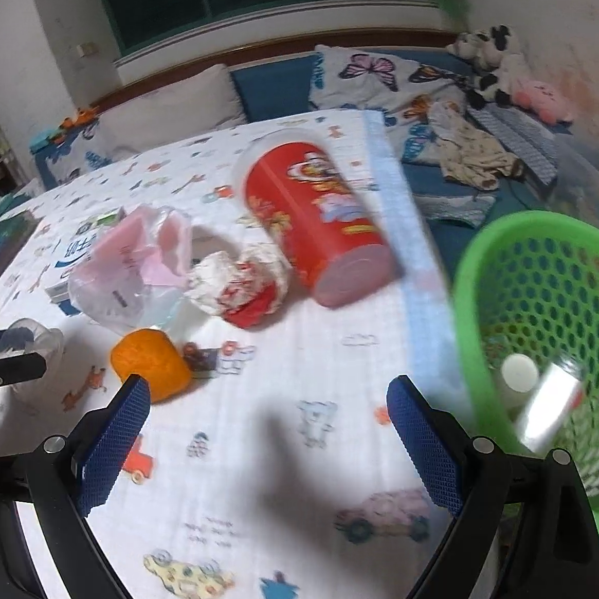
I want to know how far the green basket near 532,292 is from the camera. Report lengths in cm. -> about 24.5 cm
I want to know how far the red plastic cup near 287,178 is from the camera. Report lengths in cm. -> about 19.7 cm
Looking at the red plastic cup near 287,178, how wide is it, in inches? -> about 2.2 in
